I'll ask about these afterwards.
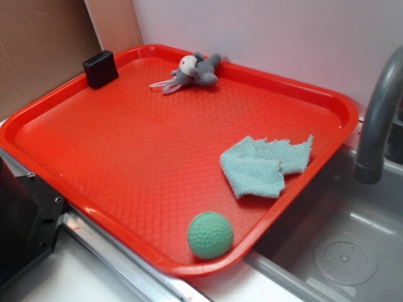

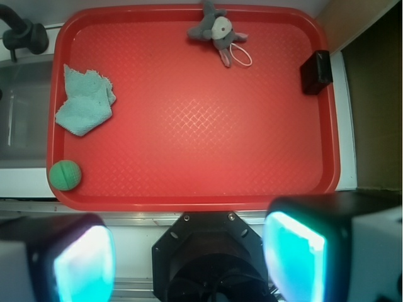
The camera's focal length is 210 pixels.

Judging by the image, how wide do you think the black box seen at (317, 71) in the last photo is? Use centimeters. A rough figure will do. approximately 4 centimetres
